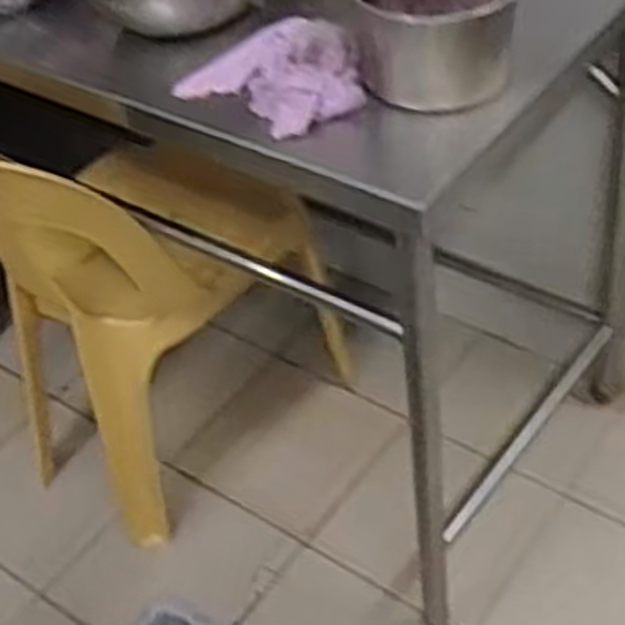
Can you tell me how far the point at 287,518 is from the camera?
175.7 cm

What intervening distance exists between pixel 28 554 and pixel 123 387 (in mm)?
376

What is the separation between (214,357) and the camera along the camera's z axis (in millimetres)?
1964

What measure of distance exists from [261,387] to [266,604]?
0.425 meters

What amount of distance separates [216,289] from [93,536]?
50.0 centimetres

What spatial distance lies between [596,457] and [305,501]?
494 millimetres

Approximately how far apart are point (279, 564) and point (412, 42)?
935 mm

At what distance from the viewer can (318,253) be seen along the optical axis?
1731mm

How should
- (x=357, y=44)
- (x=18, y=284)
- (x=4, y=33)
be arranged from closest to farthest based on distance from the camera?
(x=357, y=44) < (x=4, y=33) < (x=18, y=284)

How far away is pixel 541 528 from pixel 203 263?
0.676 meters

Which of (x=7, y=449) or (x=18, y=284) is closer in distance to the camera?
(x=18, y=284)

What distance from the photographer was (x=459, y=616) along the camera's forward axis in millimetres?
1583

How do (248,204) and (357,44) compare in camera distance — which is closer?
(357,44)

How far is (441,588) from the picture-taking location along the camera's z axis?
1553 millimetres

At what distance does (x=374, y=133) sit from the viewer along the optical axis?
3.763ft

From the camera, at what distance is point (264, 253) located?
1693 mm

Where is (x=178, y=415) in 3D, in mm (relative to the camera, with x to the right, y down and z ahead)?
(-233, 180, 1890)

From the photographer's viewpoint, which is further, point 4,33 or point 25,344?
point 25,344

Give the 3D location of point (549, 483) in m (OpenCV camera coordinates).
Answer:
(0.388, 0.279, 1.754)

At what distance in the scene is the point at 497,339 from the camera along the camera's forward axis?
190.4cm

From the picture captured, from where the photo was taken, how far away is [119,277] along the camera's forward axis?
1.582 m

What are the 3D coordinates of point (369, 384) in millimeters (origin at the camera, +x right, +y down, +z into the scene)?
(104, 130, 1943)

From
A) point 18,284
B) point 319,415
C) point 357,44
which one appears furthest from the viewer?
point 319,415
